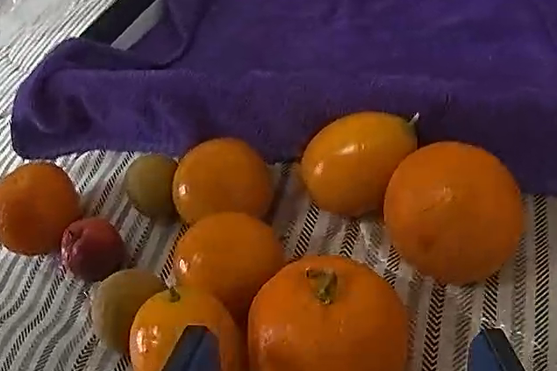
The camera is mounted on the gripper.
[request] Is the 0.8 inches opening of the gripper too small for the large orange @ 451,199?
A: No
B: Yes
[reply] B
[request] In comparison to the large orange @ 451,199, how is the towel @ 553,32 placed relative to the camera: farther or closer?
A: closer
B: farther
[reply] B
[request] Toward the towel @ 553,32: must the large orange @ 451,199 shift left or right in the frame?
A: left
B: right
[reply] B
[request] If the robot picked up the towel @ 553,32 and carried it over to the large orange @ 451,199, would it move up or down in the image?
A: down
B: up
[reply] A
